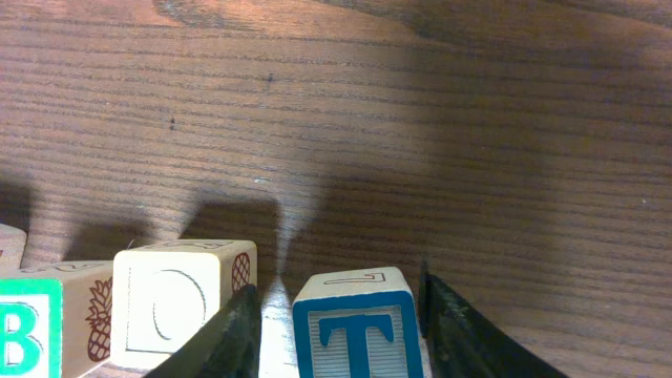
The camera sees the spot at pixel x=395, y=353 at a depth of 77 mm.
The spot at pixel x=406, y=150 appears at a camera distance of 113 mm.
The distance from the camera to the spot at pixel x=403, y=274 is 111 mm.
Measured point to point, the spot at pixel x=406, y=150 and the spot at pixel x=191, y=55 are 84 mm apart.
The spot at pixel x=580, y=126 appears at a camera distance of 108 mm.
Of the spot at pixel x=211, y=337 and the spot at pixel x=191, y=55, the one in front from the camera's view is the spot at pixel x=211, y=337.
